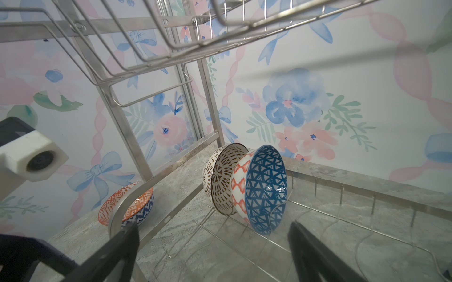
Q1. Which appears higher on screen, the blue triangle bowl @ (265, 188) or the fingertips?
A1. the blue triangle bowl @ (265, 188)

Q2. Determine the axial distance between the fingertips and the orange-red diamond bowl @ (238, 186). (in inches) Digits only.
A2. 4

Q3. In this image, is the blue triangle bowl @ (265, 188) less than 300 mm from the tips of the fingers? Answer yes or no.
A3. yes

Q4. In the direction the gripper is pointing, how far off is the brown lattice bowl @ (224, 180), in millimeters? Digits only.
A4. 140

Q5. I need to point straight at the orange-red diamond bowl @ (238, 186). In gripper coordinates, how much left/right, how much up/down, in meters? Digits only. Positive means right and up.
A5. [0.03, -0.05]

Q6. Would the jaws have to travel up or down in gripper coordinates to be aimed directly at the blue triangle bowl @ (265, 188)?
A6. down

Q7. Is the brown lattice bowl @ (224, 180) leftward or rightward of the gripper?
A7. right

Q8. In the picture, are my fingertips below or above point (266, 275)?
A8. above

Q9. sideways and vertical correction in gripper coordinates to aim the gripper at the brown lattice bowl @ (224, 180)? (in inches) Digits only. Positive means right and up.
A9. [1, -3]

